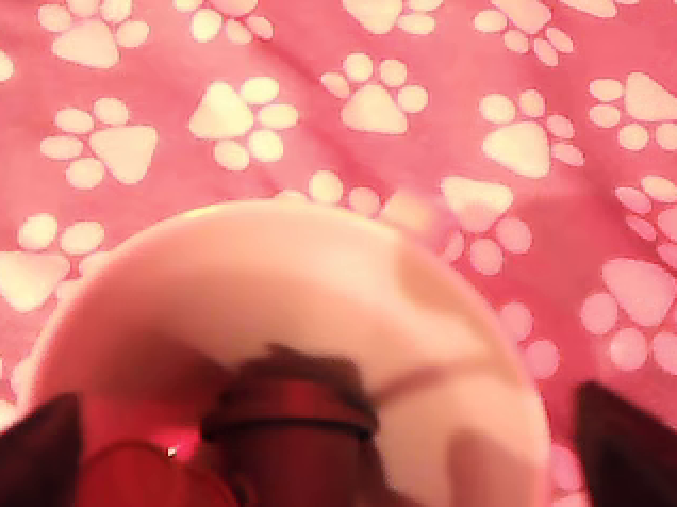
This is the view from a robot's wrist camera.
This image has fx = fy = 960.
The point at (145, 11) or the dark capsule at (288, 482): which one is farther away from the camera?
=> That's the point at (145, 11).
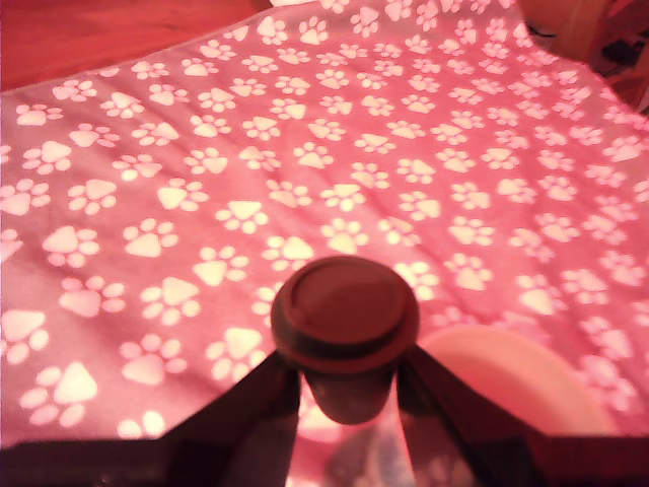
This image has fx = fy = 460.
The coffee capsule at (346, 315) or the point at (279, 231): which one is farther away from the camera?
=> That's the point at (279, 231).
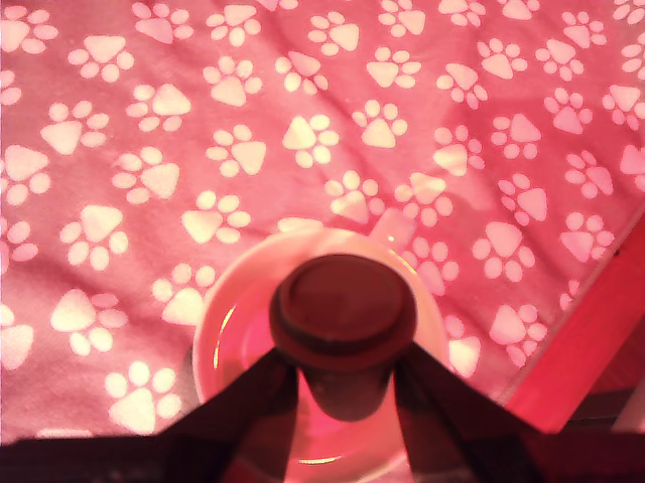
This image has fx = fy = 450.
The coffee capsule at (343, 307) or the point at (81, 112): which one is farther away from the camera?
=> That's the point at (81, 112).
